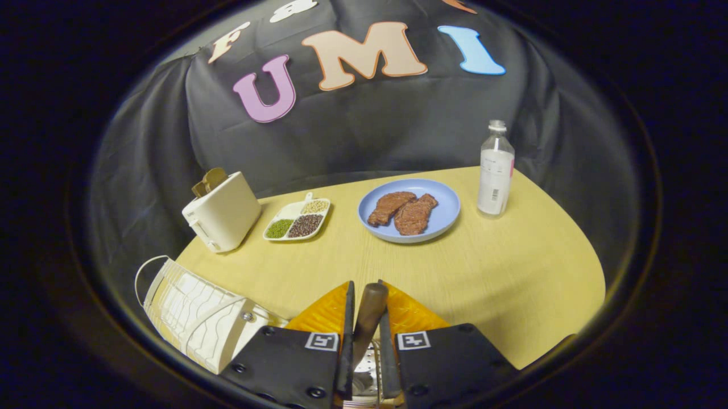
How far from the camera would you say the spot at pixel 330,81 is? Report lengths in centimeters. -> 44.5
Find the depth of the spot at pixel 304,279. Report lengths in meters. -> 0.285
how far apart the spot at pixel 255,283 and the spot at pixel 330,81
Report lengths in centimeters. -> 66.7
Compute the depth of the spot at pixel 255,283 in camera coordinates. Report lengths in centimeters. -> 29.9
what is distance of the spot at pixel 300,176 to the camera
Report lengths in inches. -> 27.2
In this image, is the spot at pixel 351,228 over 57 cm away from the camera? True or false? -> False.
